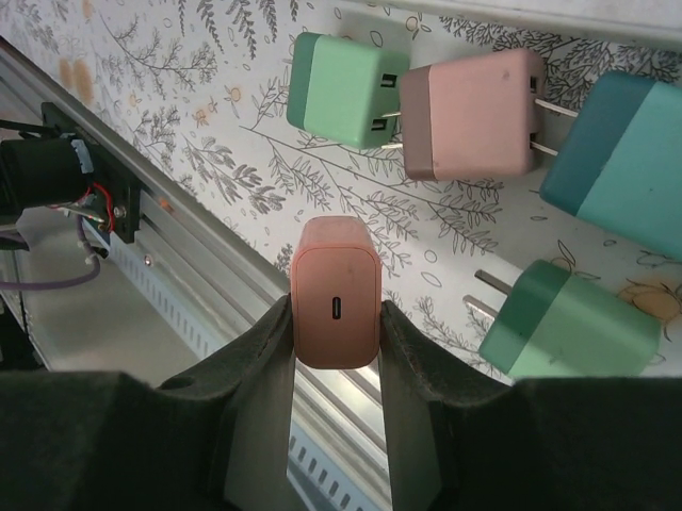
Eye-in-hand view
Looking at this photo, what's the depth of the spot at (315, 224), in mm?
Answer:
roughly 150 millimeters
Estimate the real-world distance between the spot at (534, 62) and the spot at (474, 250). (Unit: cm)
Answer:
roughly 8 centimeters
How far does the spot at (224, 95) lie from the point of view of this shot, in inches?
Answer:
roughly 10 inches
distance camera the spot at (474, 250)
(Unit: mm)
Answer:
roughly 180 millimeters
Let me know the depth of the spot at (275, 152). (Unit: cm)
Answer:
roughly 24 centimeters
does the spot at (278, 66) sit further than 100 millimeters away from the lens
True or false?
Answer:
true
